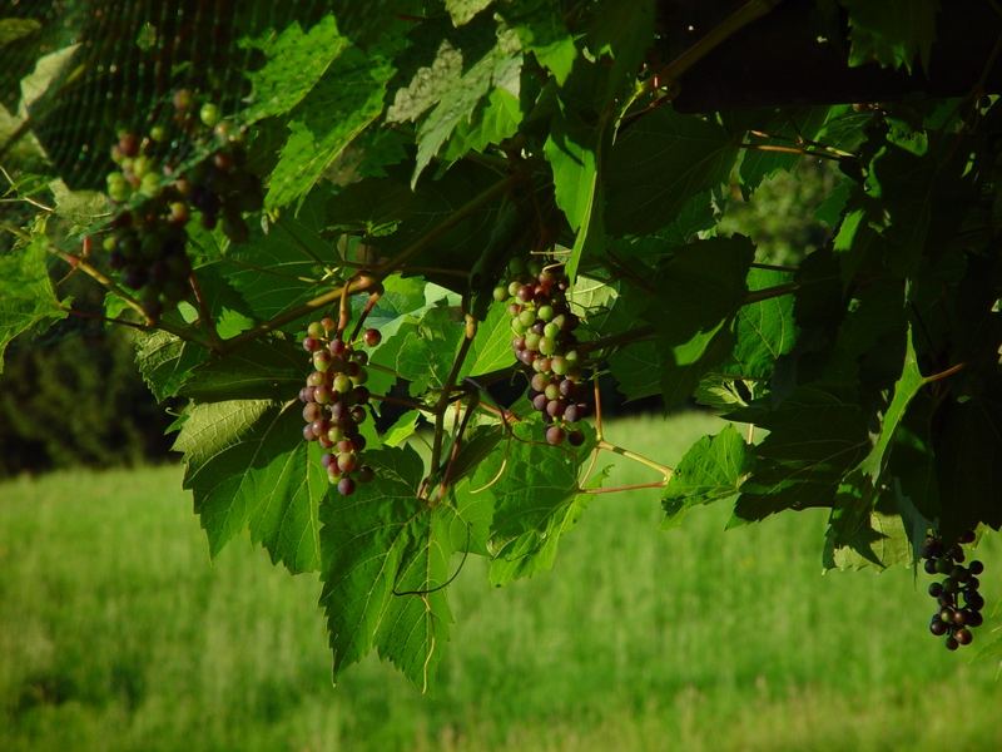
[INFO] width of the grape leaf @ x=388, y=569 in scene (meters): 0.1
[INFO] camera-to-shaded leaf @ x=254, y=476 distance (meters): 1.4
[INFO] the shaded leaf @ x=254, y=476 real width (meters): 0.1
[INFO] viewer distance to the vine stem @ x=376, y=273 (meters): 1.3
